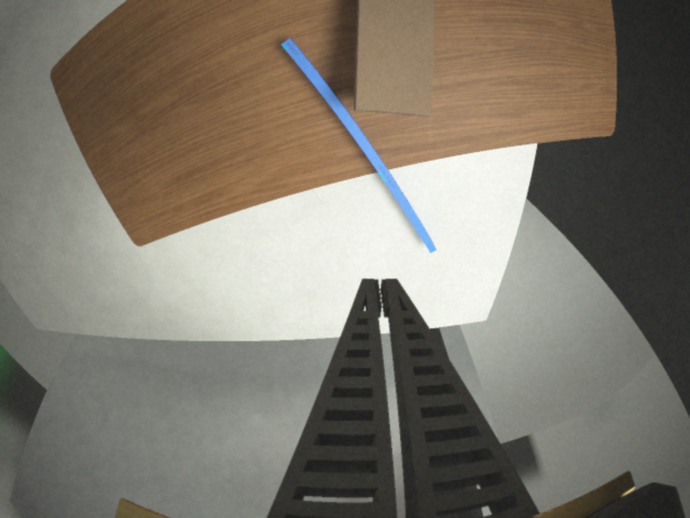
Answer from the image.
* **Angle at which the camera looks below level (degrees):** 52 deg
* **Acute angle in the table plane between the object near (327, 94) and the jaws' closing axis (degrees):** 55 deg
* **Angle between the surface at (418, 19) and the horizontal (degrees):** 14 deg
